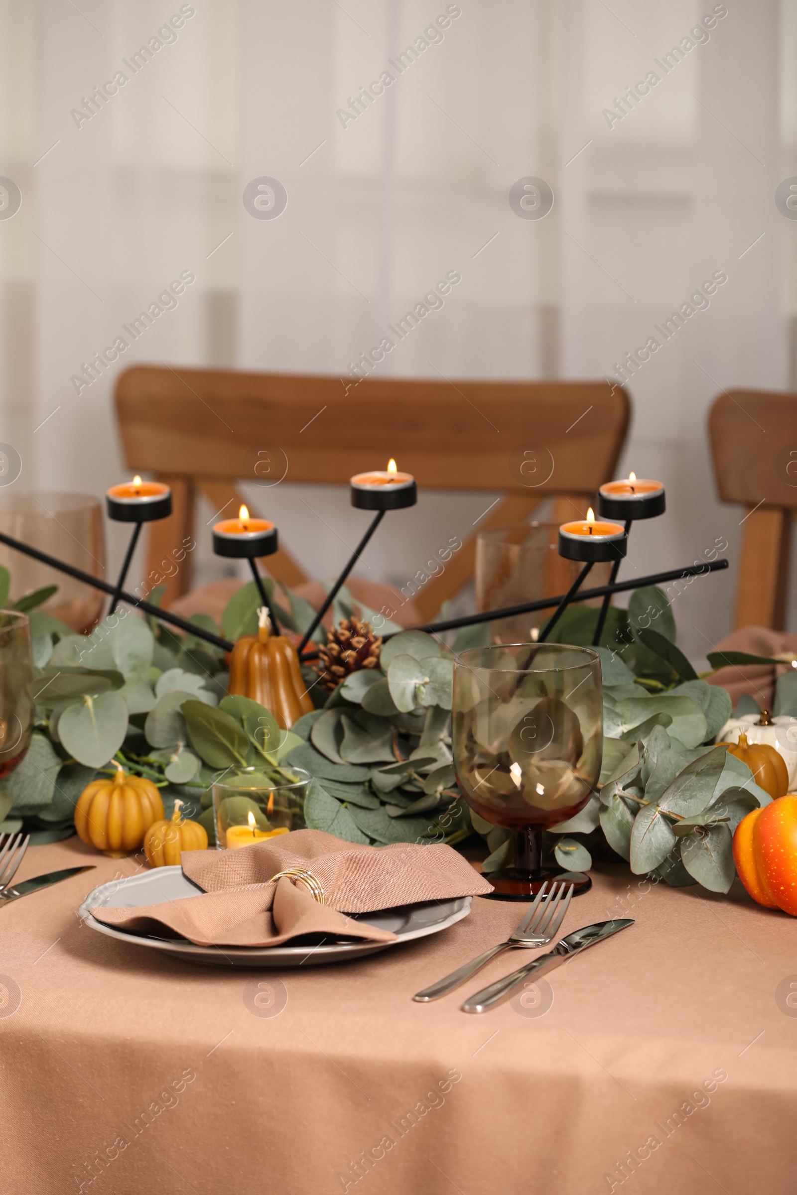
1. How far off is the silver knife seen at x=544, y=963 from whoever took this picture?
(A) 42 inches
(B) 81 inches
A
2. How far away does the gray dinner plate sit from the point where this was shot?
(A) 21 inches
(B) 83 inches
(C) 42 inches
C
3. Please report the distance between the lens and the amber wine glass seen at x=527, y=748.
(A) 45 inches
(B) 87 inches
(C) 167 inches
A
4. What distance is the silver fork seen at x=520, y=937 from the camera at?
(A) 44 inches
(B) 81 inches
(C) 24 inches
(D) 151 inches
A
5. From the camera's viewpoint, is the surface at x=52, y=786 closer in than the surface at x=168, y=969?
(A) Yes
(B) No
B
6. The beige linen napkin seen at x=293, y=905 — depth?
(A) 23 inches
(B) 43 inches
B
7. Distance of the surface at x=566, y=865 from the lens?
(A) 10 inches
(B) 22 inches
(C) 48 inches
C
